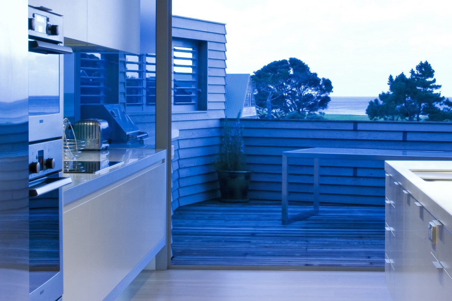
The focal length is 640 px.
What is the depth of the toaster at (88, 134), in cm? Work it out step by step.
Endpoints: (73, 130), (108, 130)
Physical size ~ 21.7 cm
Apparent size = 108 - 73 = 35 px
Distance = focal length * physical size / apparent size = 640 * 21.7 / 35 = 396.8 cm
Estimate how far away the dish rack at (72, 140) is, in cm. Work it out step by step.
Endpoints: (67, 117), (67, 160)
Physical size ~ 25.9 cm
Apparent size = 160 - 117 = 43 px
Distance = focal length * physical size / apparent size = 640 * 25.9 / 43 = 385.5 cm
